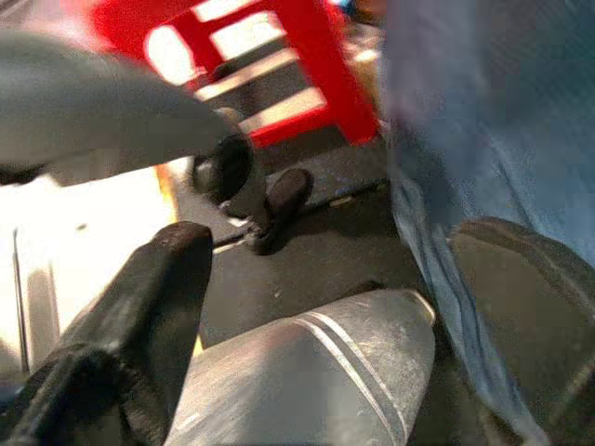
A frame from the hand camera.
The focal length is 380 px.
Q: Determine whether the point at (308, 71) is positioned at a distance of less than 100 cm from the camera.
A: yes
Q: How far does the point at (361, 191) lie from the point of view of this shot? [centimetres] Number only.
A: 68.7
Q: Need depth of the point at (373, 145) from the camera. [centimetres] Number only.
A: 69.6
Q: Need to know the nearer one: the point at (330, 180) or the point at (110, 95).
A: point at (110, 95)
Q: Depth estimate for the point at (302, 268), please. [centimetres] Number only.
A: 70.1
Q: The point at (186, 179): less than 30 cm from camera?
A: no
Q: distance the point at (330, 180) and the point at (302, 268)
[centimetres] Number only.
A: 17.3
